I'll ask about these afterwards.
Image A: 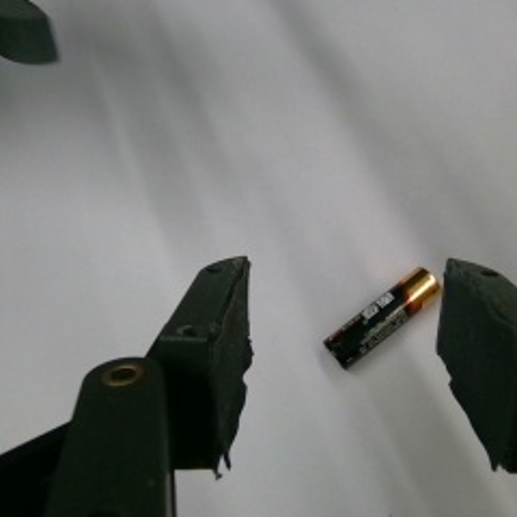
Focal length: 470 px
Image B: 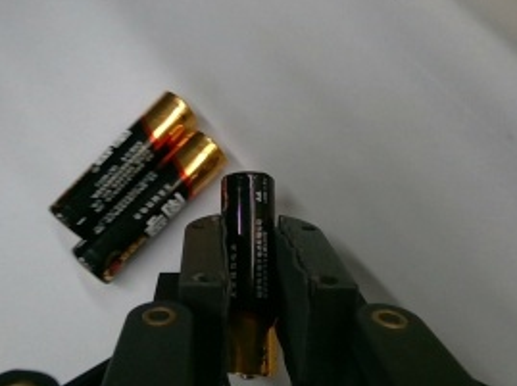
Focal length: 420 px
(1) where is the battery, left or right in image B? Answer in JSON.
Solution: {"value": "left"}
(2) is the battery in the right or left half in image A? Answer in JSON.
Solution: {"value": "right"}
